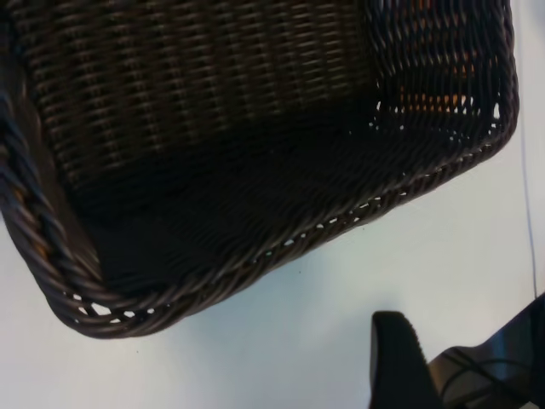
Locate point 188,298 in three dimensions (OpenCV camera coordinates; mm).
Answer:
(-30, 35, 148)

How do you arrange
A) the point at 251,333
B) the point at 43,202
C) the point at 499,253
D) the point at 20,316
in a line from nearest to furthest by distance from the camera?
the point at 43,202 → the point at 20,316 → the point at 251,333 → the point at 499,253

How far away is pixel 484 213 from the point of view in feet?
1.20

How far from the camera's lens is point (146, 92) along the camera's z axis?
0.19m

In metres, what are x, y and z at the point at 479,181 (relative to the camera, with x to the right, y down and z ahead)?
(0.161, -0.010, 0.355)

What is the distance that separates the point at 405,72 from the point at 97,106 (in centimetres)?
16.3

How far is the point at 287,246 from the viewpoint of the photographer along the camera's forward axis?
16.4cm

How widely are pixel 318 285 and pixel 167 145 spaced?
0.418ft

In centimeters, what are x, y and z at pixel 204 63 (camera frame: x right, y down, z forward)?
(-3.3, -6.0, 20.3)

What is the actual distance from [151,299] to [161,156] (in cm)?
7.6

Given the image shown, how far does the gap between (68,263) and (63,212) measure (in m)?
0.02

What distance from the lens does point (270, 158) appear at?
0.750 feet

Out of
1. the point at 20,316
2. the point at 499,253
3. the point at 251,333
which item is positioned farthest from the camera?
the point at 499,253

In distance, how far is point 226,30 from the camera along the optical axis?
206mm

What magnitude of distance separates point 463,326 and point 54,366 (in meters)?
0.32

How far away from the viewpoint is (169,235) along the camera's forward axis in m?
0.18

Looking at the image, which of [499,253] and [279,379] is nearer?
[279,379]

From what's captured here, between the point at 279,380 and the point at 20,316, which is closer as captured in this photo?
the point at 20,316

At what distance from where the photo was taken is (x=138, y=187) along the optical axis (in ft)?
0.63

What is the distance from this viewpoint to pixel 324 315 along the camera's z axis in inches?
10.77

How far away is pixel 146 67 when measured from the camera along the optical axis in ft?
0.62

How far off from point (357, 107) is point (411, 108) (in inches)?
1.20

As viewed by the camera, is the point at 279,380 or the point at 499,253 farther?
the point at 499,253
